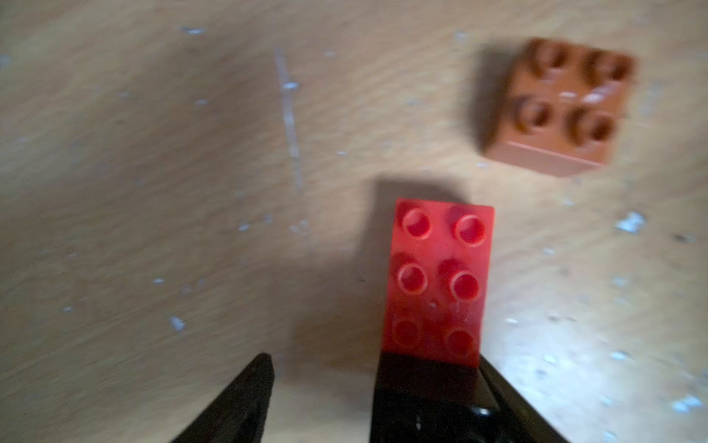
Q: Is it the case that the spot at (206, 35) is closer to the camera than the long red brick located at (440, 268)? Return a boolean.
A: false
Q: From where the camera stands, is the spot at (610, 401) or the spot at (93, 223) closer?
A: the spot at (610, 401)
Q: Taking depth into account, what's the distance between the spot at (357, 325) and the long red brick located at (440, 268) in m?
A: 0.044 meters
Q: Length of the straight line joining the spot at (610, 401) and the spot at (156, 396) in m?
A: 0.187 meters
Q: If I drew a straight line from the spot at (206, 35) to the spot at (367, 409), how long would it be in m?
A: 0.164 meters
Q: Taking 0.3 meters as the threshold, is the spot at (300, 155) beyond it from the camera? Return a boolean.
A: false
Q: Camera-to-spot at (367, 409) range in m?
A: 0.101 meters
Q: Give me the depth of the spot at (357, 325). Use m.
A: 0.101 meters
